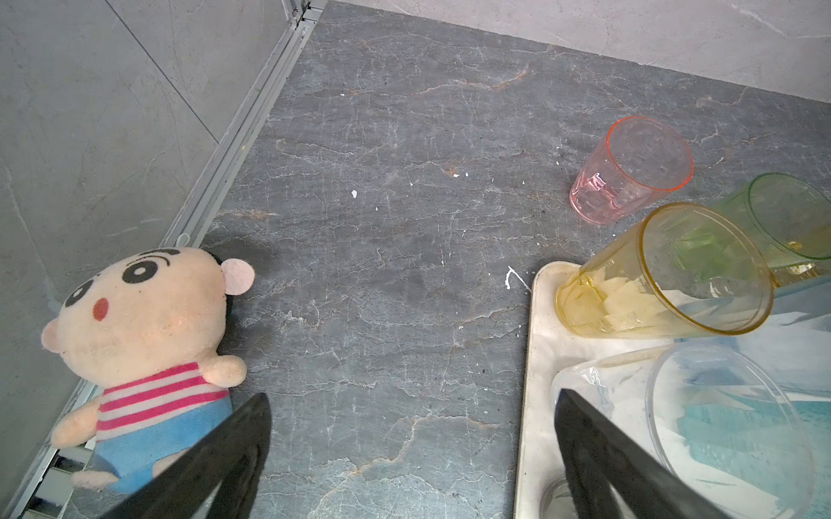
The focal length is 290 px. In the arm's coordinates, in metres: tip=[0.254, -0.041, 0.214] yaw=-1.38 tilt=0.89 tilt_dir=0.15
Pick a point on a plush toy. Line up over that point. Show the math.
Plush toy: pixel (144, 323)
Where the gripper would land: (404, 397)
Gap right in the image ≈ -0.192 m
Gap up in the image ≈ 0.048 m
Image right, in the arm's axes = (cos(yaw), sin(yaw)) = (cos(-1.38), sin(-1.38)) = (0.190, -0.982)
Image up, in the arm's axes = (-sin(yaw), cos(yaw)) = (0.982, 0.190)
Move = gap right × image right + gap up × image up = -0.192 × (0.190, -0.982) + 0.048 × (0.982, 0.190) = (0.011, 0.198) m
Goal = tip + move = (0.254, -0.041) + (0.011, 0.198) = (0.265, 0.157) m
Length of the move = √(0.011² + 0.198²) = 0.198 m
Lined up before the move (within 0.02 m)? 0.198 ≥ 0.02, so no
